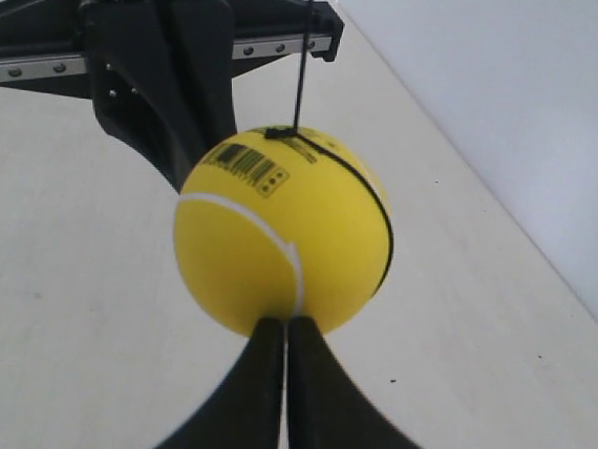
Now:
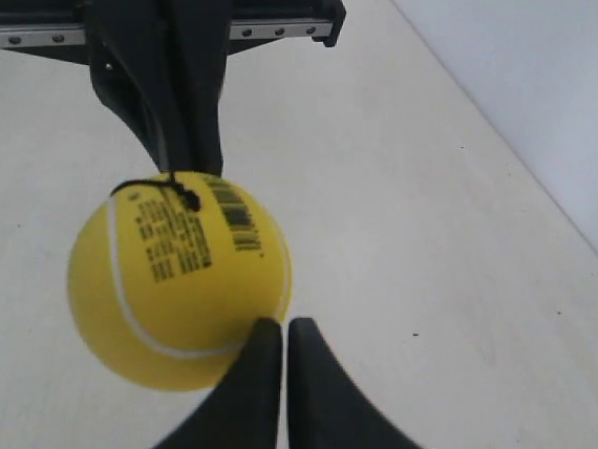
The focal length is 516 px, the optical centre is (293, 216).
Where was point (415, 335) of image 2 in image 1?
[393, 381]
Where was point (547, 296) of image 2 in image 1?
[530, 342]
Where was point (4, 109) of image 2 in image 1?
out of view
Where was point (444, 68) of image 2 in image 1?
[424, 106]
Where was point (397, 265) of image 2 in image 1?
[375, 305]
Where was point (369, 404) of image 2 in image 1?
on the gripper
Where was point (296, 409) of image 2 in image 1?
on the gripper
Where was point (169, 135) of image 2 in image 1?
moved
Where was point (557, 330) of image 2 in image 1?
[541, 380]
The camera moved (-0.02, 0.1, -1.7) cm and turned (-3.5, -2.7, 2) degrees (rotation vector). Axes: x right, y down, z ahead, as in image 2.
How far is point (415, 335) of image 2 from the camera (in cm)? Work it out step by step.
In image 1: (393, 381)
Lens distortion: small
With the camera's turn undone = (393, 381) rotated by (3.5, 2.7, -2) degrees = (422, 344)
Disparity in y = 344 − 335 = 9 px, too small to triangulate
Estimated depth ≈ 28.5 cm
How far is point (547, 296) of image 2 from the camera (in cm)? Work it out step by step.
In image 1: (530, 342)
Lens distortion: small
With the camera's turn undone = (530, 342) rotated by (3.5, 2.7, -2) degrees = (561, 303)
Disparity in x = 561 − 547 = 14 px
Pixels from centre = 561 − 293 = 268 px
Depth = (focal length × move right − pixels from centre × move ahead) / disparity = (516 × (-0.02) − 268 × (-1.7)) / 14 = (-10.32 − (-455.6)) / 14 = 445.28 / 14 = 31.8 cm
